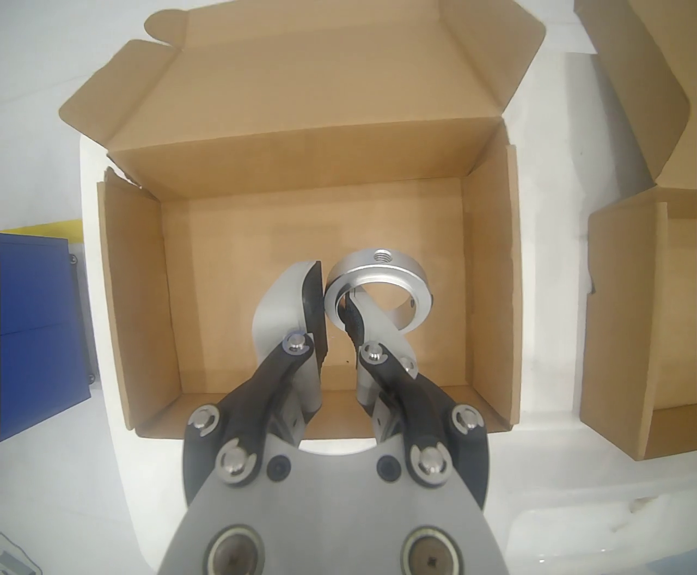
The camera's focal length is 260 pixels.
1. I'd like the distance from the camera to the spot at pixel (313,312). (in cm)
roughly 11.7 centimetres
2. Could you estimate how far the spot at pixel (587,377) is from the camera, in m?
roughly 0.241 metres
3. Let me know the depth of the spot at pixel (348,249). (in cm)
roughly 25.3 centimetres
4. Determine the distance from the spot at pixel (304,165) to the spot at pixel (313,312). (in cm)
roughly 15.7 centimetres
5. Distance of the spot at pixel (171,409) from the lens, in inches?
roughly 9.7 inches
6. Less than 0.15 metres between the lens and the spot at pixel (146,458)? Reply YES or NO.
NO
